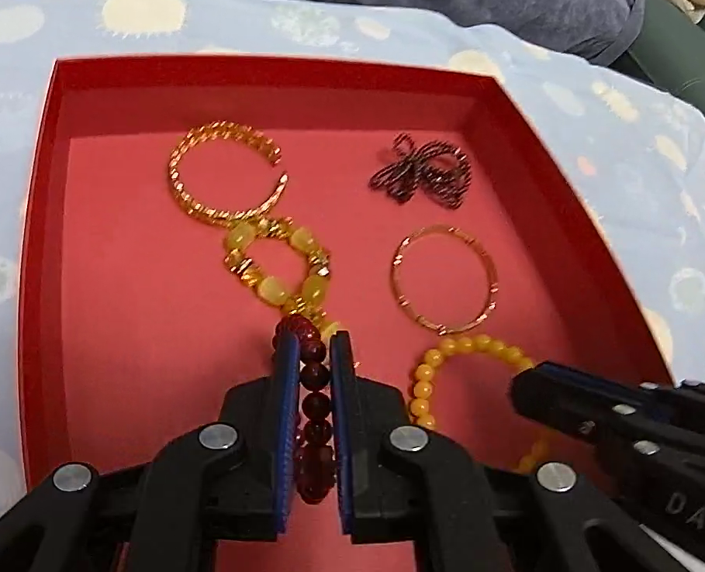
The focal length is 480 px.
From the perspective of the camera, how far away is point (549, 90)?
14.60 inches

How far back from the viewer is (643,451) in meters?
0.103

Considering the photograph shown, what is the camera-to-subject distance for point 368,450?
0.275ft

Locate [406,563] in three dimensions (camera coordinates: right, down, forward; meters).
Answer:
(0.022, 0.107, 0.160)

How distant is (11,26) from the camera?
22.2 centimetres

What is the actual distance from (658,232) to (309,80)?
29.2 centimetres

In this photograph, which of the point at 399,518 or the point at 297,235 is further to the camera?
the point at 297,235

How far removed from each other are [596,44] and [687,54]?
0.894 feet

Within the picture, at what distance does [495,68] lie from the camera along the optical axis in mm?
347

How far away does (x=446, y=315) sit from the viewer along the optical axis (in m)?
0.220

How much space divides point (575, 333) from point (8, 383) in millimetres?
259

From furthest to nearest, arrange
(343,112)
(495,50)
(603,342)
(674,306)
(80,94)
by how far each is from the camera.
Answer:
(495,50), (674,306), (343,112), (603,342), (80,94)

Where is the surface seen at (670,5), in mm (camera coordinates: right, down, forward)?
(1094, -871, 1117)

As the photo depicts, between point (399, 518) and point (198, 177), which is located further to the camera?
point (198, 177)

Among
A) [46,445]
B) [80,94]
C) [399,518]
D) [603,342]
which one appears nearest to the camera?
[399,518]

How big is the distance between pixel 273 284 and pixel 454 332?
0.085m

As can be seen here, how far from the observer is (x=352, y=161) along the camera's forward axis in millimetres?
249

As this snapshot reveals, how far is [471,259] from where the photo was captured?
0.242m

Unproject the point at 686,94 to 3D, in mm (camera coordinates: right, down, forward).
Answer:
(800, -410, 850)

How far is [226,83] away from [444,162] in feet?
0.429

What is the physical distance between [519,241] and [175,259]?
0.602ft

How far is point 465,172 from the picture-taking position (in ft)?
0.865
